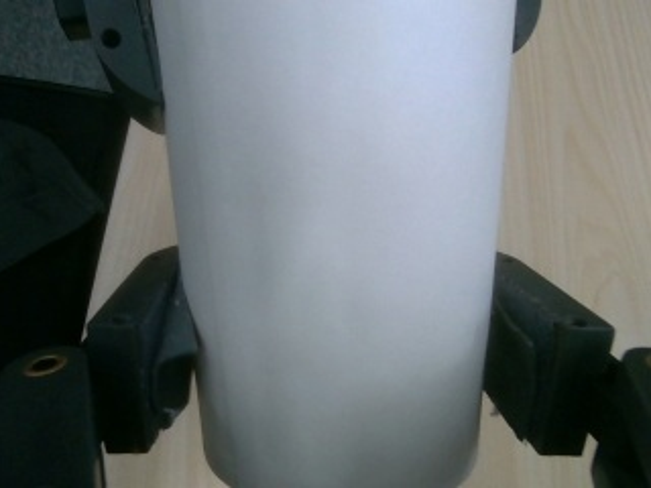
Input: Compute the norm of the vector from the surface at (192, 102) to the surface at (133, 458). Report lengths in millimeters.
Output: Around 153 millimeters.
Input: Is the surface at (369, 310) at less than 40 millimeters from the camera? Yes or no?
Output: no
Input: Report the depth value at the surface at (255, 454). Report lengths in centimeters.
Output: The depth is 7.5 centimeters.
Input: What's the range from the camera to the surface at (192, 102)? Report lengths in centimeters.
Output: Its depth is about 6.4 centimeters.
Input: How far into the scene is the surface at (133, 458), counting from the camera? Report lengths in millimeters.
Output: Somewhere near 162 millimeters.
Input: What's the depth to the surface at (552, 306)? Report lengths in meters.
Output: Maybe 0.077 meters.
